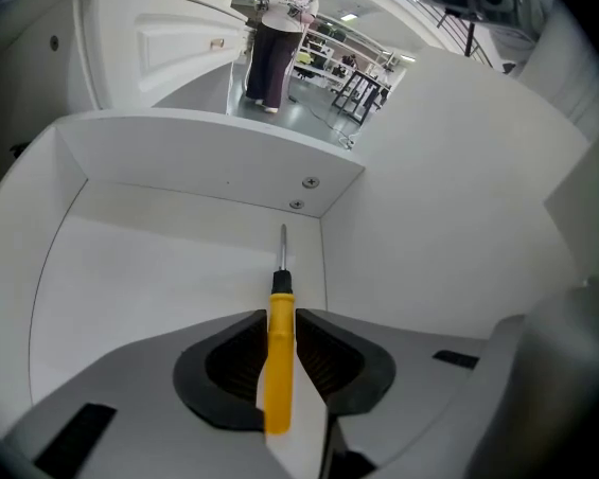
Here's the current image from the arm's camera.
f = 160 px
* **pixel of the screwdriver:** (279, 369)
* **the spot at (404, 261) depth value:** 9 cm
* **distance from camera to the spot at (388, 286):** 9 cm
